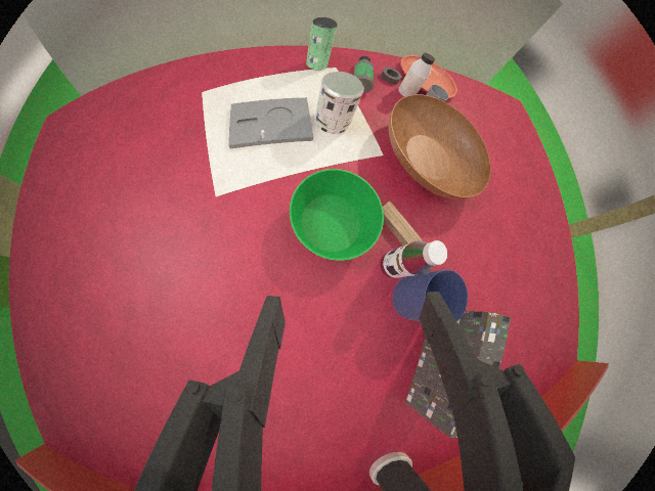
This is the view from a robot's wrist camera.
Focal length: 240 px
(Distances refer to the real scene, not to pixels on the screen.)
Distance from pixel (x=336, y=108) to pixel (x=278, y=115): 12.7 cm
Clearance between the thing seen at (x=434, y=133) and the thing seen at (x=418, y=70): 5.7 cm
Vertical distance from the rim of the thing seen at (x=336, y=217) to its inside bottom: 5.6 cm
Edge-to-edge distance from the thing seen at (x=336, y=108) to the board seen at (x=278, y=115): 0.9 cm
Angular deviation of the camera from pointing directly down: 14°
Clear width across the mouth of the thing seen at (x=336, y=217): 13.8 cm
